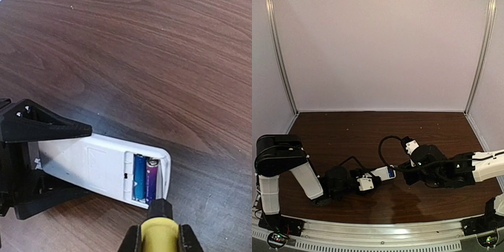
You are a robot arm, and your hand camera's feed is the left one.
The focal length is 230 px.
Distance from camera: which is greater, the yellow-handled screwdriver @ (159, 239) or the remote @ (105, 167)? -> the remote
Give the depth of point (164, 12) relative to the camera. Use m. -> 0.345 m
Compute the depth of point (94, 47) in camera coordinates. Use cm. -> 33.6 cm
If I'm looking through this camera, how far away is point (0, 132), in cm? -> 16.4 cm
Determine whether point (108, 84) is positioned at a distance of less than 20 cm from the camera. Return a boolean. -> false
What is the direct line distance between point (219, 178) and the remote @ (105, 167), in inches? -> 4.5 in
